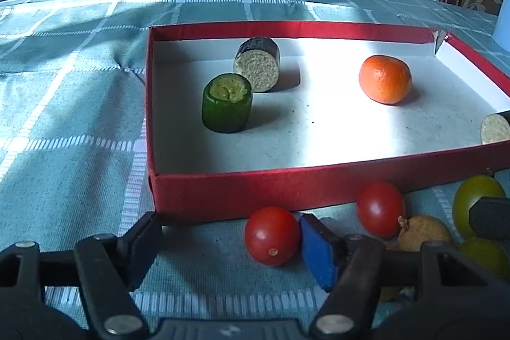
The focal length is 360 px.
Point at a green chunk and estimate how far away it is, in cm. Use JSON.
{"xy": [227, 96], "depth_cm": 21.5}
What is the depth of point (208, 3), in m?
0.466
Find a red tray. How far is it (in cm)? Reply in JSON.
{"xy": [316, 140], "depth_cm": 22.7}
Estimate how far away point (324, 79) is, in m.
0.294
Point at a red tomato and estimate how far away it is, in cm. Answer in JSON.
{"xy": [273, 232], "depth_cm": 14.4}
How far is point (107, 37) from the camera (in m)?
0.353
